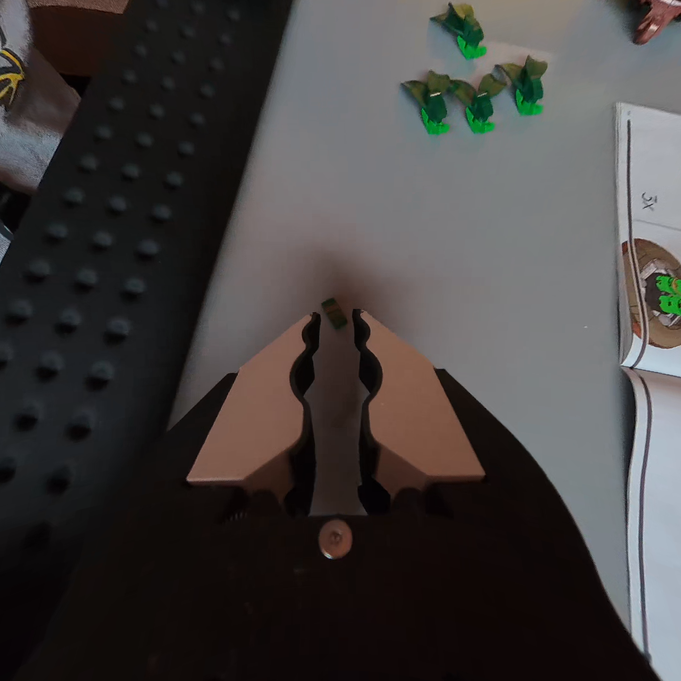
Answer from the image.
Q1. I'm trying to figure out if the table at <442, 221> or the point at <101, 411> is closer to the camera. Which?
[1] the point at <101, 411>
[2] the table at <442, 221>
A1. 1

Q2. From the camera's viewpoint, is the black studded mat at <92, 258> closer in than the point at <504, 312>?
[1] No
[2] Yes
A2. 2

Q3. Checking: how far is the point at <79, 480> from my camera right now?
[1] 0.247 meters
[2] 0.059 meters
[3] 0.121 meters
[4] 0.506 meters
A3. 3

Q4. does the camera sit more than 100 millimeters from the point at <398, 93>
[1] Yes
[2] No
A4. 1

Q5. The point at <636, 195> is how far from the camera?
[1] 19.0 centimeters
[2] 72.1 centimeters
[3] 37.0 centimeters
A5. 1

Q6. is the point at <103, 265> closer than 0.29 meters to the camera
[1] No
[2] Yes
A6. 2

